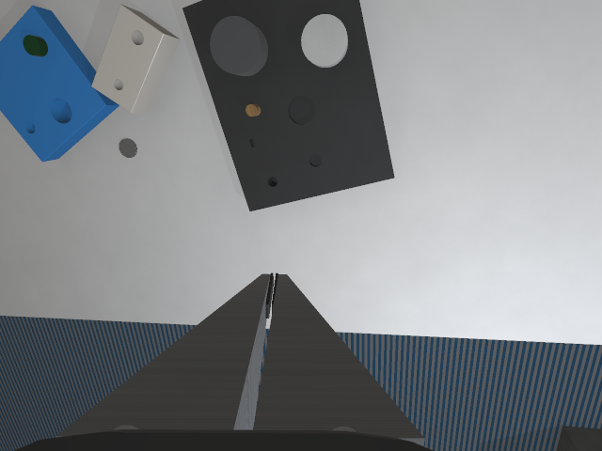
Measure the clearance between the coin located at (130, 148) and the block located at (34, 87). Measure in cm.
3.1 centimetres
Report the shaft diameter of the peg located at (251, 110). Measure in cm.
1.2 centimetres
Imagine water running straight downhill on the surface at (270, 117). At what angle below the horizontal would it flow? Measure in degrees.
0 degrees
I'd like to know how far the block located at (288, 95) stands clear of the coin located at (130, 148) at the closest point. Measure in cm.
12.4 centimetres
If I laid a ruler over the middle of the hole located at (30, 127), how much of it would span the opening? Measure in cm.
1.4 centimetres
